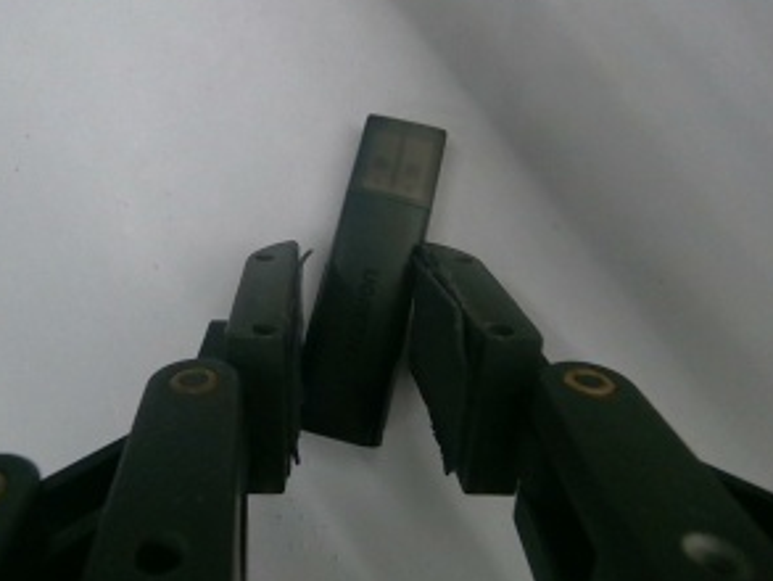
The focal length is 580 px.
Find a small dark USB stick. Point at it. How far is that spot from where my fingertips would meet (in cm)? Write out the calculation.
Where the fingertips would meet: at (358, 310), depth: about 11.2 cm
Small dark USB stick: at (357, 320), depth: about 9.2 cm
Forward = object depth - fingertip depth = 9.2 - 11.2 = -2.0 cm
Right of the fingertips: about -0.2 cm
Down from the fingertips: about 0.0 cm
Total distance = sqrt(forward^2 + right^2 + down^2) = sqrt((-2.0)^2 + (-0.2)^2 + 0.0^2) = 2.0 cm
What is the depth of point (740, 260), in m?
0.11
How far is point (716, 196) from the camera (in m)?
0.11
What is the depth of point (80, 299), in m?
0.12
